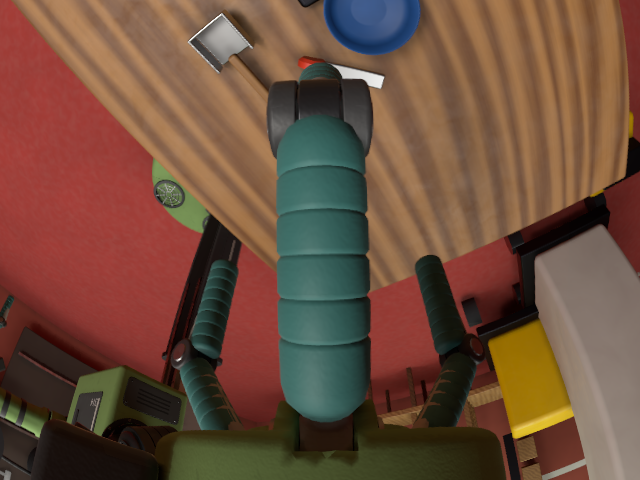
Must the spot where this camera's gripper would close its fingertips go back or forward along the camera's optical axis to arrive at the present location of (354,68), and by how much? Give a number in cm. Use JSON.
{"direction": "forward", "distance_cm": 22.5}

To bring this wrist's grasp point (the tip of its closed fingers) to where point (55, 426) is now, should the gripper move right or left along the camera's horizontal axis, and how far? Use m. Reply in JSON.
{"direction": "left", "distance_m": 0.045}

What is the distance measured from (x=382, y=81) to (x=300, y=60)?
108mm

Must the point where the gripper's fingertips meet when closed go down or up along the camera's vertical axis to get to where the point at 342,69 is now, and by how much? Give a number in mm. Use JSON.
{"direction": "up", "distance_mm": 205}

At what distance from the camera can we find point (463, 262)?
1.81m

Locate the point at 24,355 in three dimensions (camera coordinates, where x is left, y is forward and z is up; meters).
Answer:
(2.827, 1.946, -1.105)

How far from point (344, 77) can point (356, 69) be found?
0.02 meters

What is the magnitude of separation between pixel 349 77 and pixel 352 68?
0.042 feet

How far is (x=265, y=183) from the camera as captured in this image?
49.0 cm

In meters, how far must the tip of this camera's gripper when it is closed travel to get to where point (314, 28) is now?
0.32

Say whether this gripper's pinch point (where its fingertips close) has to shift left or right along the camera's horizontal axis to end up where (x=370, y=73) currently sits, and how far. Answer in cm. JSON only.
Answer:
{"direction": "right", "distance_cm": 6.2}

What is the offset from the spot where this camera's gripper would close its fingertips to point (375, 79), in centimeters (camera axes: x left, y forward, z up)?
(-6.9, 23.5, 19.7)

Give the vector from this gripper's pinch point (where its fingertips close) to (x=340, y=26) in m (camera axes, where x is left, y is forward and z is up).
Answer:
(-0.022, 0.182, 0.242)

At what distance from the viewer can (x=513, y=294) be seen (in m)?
2.05

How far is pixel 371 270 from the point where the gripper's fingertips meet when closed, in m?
0.52

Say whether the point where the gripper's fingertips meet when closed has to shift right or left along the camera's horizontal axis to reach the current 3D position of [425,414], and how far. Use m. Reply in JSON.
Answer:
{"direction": "right", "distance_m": 0.032}

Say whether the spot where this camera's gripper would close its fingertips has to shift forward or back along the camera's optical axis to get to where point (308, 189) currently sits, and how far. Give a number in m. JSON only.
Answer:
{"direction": "back", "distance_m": 0.091}

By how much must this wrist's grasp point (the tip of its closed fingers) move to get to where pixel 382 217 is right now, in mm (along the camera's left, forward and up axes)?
(-106, 409, 30)

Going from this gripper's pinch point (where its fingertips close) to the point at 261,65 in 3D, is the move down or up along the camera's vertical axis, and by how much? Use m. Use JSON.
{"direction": "up", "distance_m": 0.214}

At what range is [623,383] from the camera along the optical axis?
2.607 feet
